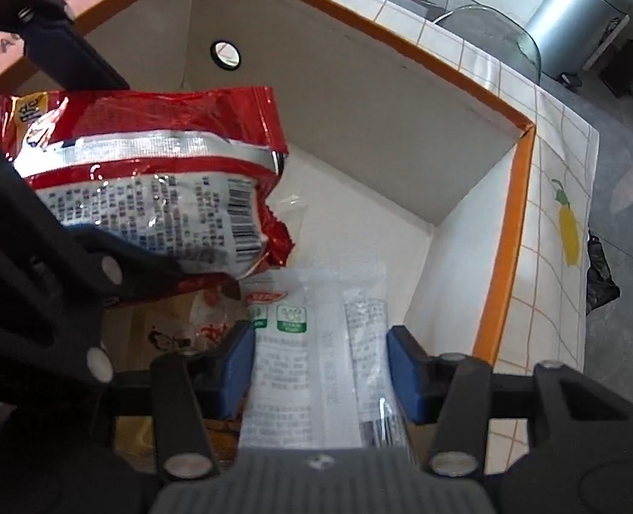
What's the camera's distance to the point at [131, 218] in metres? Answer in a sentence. I'd say 0.124 m.
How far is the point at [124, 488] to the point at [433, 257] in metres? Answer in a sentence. It's about 0.250 m.
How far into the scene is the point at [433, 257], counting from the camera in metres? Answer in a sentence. The point at [433, 257] sits about 0.278 m away.
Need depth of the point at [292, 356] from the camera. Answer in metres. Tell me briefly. About 0.138 m.
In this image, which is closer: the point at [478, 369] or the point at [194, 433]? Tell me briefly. The point at [194, 433], I think.
